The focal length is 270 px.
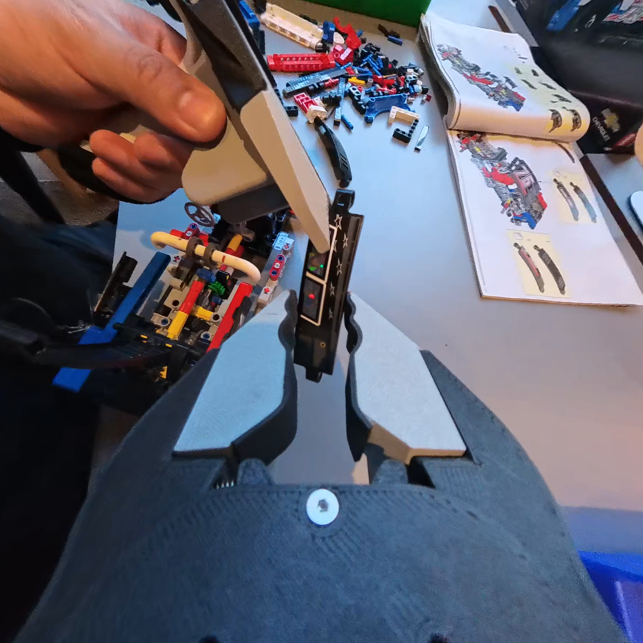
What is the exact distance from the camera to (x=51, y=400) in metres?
0.16

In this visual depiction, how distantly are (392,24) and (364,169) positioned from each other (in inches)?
12.91

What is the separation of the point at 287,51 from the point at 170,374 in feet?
1.50

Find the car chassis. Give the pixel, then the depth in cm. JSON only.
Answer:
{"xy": [195, 288], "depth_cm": 18.6}

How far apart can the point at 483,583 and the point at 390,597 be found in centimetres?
1.5

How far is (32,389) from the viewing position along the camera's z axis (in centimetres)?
15.2

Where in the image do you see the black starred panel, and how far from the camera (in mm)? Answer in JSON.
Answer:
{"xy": [329, 282], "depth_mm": 130}

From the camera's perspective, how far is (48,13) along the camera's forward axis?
4.22 inches

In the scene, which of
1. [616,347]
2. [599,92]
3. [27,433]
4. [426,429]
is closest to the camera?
[426,429]

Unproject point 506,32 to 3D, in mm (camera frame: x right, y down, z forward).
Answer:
(328, -512, 478)

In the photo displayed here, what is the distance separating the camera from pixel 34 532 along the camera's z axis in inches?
5.80

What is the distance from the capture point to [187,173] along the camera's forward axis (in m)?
0.13

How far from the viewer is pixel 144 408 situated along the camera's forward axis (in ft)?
0.57

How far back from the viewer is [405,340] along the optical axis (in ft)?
0.33

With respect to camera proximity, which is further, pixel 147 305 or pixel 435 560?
pixel 147 305

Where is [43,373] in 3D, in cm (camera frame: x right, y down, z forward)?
(-16.3, 3.1, 15.8)

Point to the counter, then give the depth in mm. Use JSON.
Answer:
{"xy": [417, 278], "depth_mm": 275}

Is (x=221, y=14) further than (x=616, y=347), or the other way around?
(x=616, y=347)

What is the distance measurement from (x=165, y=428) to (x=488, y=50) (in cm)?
65.9

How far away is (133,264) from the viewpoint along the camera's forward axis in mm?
186
